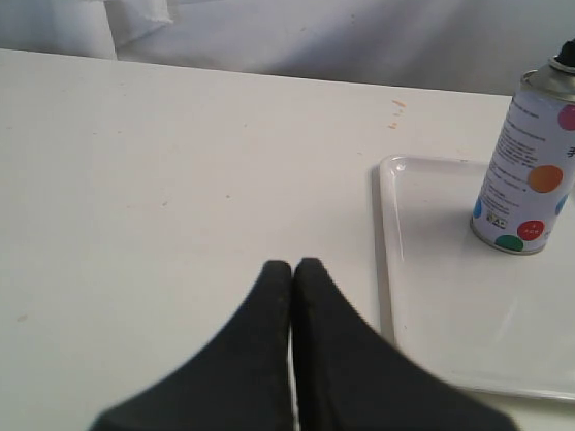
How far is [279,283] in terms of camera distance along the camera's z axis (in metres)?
0.11

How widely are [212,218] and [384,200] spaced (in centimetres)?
15.1

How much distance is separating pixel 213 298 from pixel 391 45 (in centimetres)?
57.0

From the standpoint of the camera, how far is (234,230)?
411 mm

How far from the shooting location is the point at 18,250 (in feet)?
1.25

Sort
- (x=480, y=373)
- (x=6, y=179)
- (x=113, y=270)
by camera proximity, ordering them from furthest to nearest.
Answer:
(x=6, y=179) → (x=113, y=270) → (x=480, y=373)

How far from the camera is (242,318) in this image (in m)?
0.10

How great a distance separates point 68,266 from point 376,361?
340 millimetres

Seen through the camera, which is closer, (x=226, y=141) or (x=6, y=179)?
(x=6, y=179)

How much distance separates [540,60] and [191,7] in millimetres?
547

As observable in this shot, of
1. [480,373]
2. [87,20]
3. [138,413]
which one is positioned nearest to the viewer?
[138,413]

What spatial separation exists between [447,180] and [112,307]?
31.4cm

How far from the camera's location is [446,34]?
2.496 feet

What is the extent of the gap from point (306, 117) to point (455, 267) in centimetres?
26.2

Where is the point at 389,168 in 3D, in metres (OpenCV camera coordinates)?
(0.098, -0.045, 0.486)

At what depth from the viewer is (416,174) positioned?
485 mm

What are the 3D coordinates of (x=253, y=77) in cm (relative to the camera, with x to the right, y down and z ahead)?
(-4.5, -18.1, 65.6)

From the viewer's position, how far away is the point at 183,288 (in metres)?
0.36

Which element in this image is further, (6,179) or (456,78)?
(456,78)

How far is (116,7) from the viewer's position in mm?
767

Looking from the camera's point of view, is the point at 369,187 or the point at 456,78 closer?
the point at 369,187

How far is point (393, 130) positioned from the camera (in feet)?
1.82

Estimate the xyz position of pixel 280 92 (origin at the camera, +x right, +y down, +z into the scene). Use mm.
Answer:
(-9, -154, 623)
